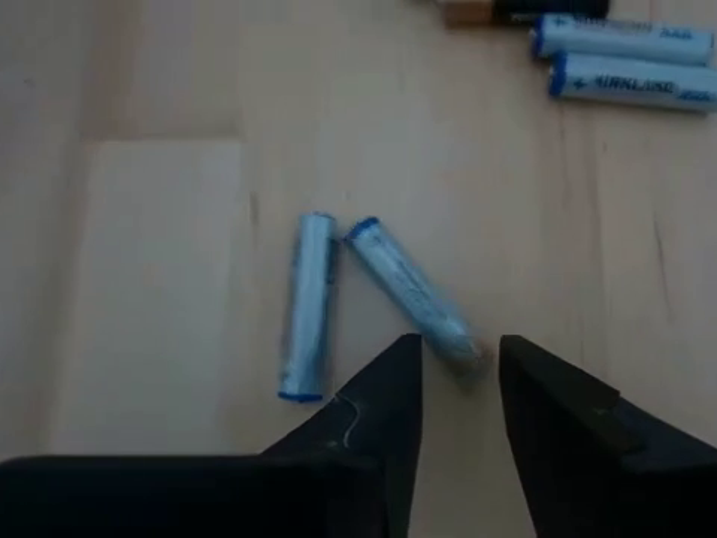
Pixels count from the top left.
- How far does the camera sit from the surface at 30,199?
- About 13.7 cm.
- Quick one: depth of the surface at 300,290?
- About 11.2 cm.
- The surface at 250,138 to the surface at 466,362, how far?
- About 8.0 cm.
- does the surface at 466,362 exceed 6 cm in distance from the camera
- Yes.
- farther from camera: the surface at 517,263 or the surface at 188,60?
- The surface at 188,60.
